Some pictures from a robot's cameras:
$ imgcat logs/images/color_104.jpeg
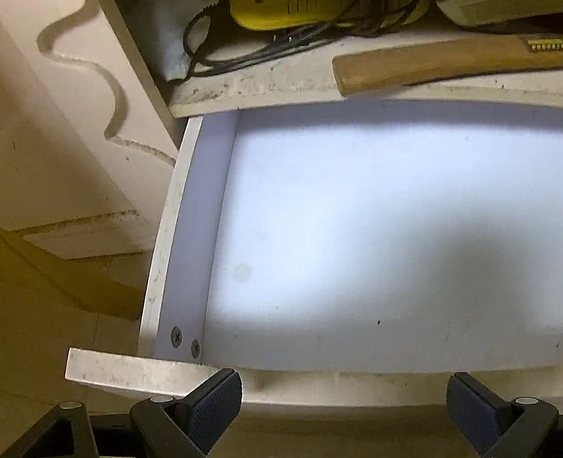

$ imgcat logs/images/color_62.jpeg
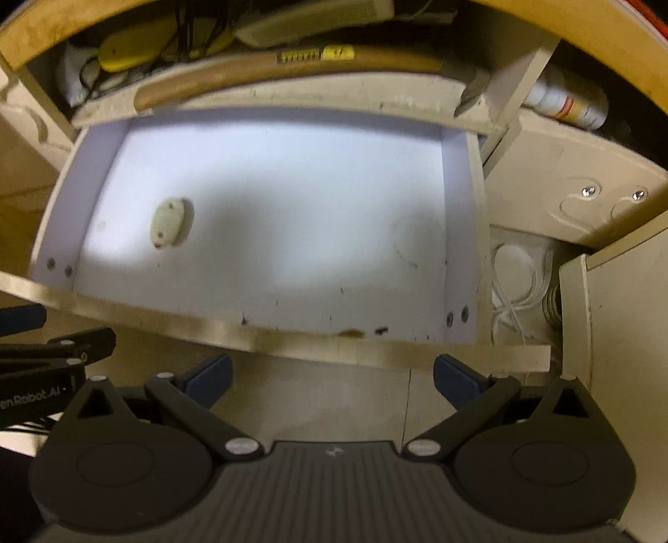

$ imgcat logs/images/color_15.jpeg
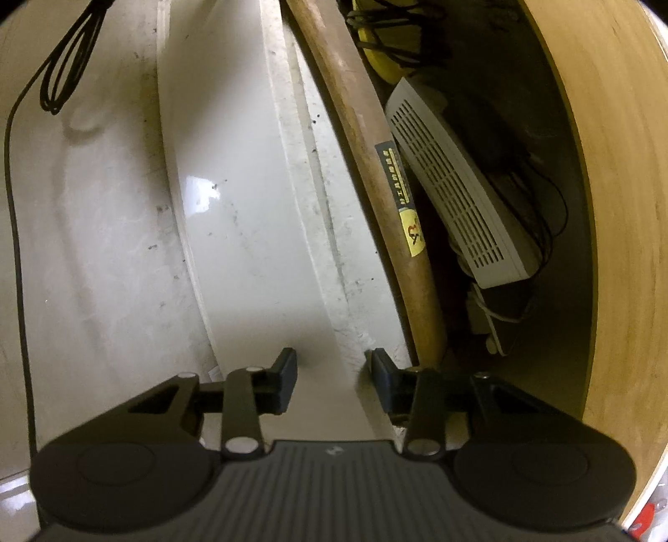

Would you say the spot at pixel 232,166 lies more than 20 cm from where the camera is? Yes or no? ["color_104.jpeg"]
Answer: Yes.
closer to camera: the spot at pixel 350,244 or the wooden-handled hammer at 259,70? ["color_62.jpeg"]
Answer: wooden-handled hammer at 259,70
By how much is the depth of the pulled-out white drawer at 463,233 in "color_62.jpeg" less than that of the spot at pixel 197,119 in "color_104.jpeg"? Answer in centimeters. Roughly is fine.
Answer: 7
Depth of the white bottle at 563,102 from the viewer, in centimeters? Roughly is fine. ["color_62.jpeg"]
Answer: 18
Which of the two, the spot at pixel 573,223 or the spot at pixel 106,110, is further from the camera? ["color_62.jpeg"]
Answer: spot at pixel 573,223
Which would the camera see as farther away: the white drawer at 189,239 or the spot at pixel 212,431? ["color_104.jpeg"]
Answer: white drawer at 189,239
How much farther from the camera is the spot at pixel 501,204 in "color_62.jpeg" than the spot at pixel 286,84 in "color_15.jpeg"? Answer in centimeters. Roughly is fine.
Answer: 14
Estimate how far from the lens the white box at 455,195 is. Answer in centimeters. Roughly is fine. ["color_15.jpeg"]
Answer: 17
